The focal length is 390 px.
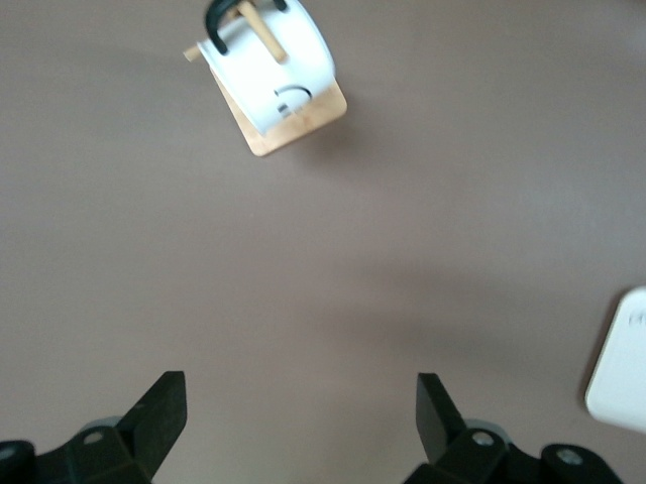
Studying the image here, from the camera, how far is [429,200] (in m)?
0.608

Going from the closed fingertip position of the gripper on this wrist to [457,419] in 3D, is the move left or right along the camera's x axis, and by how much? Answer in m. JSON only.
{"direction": "right", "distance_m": 0.050}

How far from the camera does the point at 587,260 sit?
2.001ft

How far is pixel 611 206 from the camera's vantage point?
59.9 centimetres

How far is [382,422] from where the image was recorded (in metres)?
0.651

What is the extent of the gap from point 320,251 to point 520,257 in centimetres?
31.5

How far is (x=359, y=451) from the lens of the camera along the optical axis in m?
0.658

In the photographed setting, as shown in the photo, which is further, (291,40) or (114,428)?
(291,40)

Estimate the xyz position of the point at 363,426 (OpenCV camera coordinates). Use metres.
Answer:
(0.063, 0.301, 0.653)

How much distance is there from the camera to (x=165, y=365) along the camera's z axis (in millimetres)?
652

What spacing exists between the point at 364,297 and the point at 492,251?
0.213m

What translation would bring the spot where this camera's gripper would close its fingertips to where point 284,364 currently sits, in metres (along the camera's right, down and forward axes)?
(-0.059, 0.133, 0.481)

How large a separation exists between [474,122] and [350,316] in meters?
0.356

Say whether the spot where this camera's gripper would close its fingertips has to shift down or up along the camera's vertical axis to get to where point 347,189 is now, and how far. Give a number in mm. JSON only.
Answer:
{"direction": "up", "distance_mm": 151}

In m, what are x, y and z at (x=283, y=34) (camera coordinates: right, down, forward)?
(-0.034, -0.167, 0.306)

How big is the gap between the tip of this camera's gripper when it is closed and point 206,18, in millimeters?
273

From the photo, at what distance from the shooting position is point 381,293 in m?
0.626

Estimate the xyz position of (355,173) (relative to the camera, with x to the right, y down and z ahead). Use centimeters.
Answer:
(4.6, -11.2, 60.6)

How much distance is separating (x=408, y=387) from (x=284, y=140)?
44.4 cm

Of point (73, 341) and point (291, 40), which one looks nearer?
point (291, 40)

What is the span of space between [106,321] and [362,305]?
1.395ft

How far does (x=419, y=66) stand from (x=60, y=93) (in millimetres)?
557

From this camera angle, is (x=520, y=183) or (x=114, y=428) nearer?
(x=114, y=428)

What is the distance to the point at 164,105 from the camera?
604 millimetres

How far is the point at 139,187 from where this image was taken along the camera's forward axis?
2.031ft

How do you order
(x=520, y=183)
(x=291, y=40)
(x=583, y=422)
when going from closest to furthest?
(x=291, y=40), (x=520, y=183), (x=583, y=422)

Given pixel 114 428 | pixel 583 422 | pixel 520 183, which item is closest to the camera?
pixel 114 428
